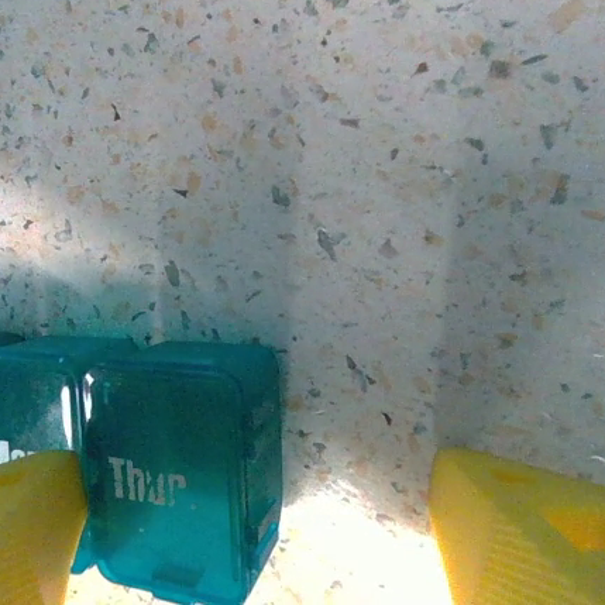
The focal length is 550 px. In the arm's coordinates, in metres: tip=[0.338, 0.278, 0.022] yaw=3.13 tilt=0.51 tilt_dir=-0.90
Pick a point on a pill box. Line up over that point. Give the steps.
Pill box: at (175, 471)
Spot straight below the gripper: (255, 477)
Gap right in the picture ~ -0.010 m
Gap up in the picture ~ 0.004 m
Picture right, in the arm's axes = (cos(yaw), sin(yaw)) = (cos(3.13), sin(3.13)) = (-1.000, 0.012)
Picture up, in the arm's axes = (-sin(yaw), cos(yaw)) = (-0.012, -1.000)
Move = gap right * picture right + gap up * picture up = -0.010 * (-1.000, 0.012) + 0.004 * (-0.012, -1.000) = (0.010, -0.004) m
Goal = tip + move = (0.338, 0.278) + (0.010, -0.004) = (0.348, 0.274) m
Distance to move = sqrt(0.010**2 + (-0.004)**2) = 0.011 m
Lined up before the move (within 0.02 m)? 0.011 < 0.02, so yes
